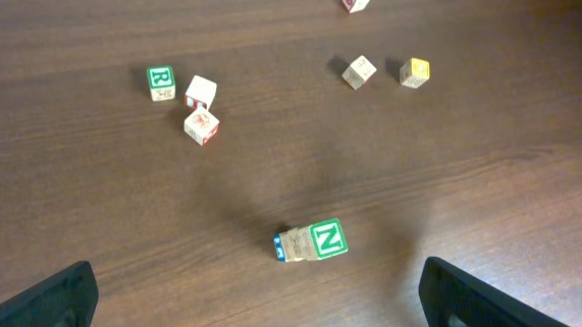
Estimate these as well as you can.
<question>Please say whether the pale block at <200, 125> is narrow enough for gripper fingers that open to 0.08m. Reply YES or NO.</question>
<answer>YES.</answer>
<question>In the robot's view, is the yellow cube at <415, 71> wider than 0.02m? Reply YES or NO.</question>
<answer>YES.</answer>
<question>To place the pale block at <200, 125> at the yellow cube at <415, 71>, which direction across the image would it travel, left or right?</question>
<answer>Right.</answer>
<question>Considering only the image's vertical axis, to reach the yellow cube at <415, 71>, which way does the pale block at <200, 125> need to move?</question>
<answer>Up.</answer>
